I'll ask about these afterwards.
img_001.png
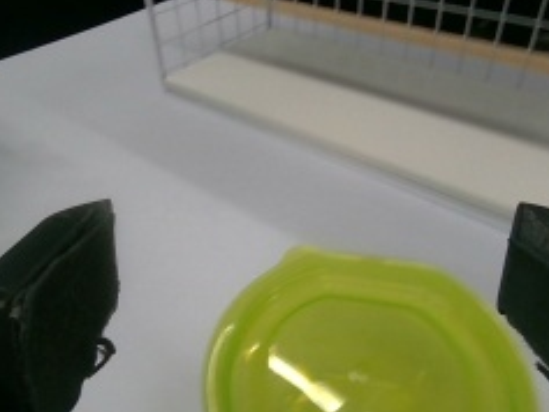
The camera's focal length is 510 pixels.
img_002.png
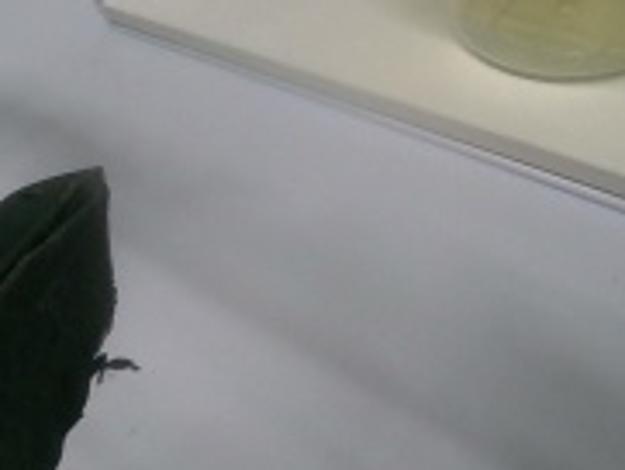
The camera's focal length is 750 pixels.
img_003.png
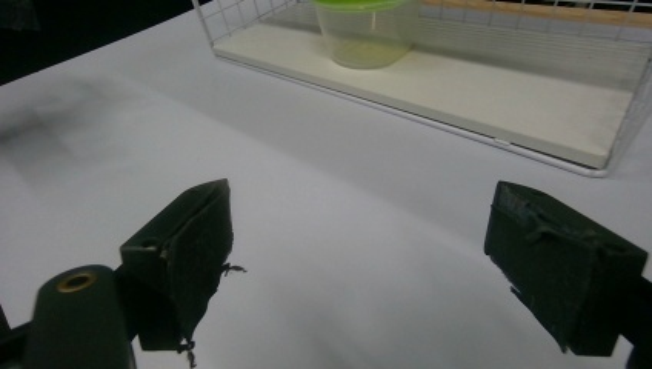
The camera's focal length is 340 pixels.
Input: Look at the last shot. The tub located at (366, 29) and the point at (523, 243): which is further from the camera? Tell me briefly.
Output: The tub located at (366, 29) is further.
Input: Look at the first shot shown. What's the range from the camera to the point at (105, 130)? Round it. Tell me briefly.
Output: It's roughly 42 cm from the lens.
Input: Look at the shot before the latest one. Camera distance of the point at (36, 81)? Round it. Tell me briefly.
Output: It's roughly 32 cm from the lens.
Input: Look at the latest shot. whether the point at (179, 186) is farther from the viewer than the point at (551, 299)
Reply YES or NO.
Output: YES.
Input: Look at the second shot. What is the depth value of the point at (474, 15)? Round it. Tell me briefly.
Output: The depth is 22 cm.
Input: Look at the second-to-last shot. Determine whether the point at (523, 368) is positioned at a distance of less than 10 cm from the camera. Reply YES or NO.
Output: NO.
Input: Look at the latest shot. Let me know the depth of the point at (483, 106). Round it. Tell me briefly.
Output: That's 24 cm.
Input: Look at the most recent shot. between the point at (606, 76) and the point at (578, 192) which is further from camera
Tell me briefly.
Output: The point at (606, 76), by depth.
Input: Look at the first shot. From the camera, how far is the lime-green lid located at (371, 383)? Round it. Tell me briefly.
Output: Somewhere near 16 cm.
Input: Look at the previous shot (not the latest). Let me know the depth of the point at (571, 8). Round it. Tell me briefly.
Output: About 20 cm.
